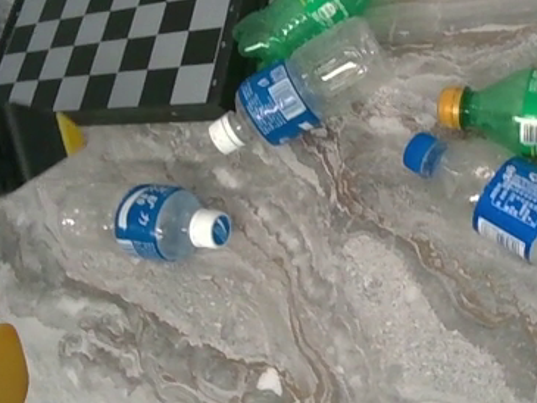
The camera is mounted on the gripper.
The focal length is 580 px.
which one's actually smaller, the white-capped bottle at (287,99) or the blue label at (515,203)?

The blue label

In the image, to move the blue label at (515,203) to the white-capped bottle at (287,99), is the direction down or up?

Up

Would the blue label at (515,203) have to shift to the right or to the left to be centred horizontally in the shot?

Left

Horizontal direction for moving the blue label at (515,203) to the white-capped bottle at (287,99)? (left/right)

Left

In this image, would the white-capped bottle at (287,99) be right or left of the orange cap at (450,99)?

Left

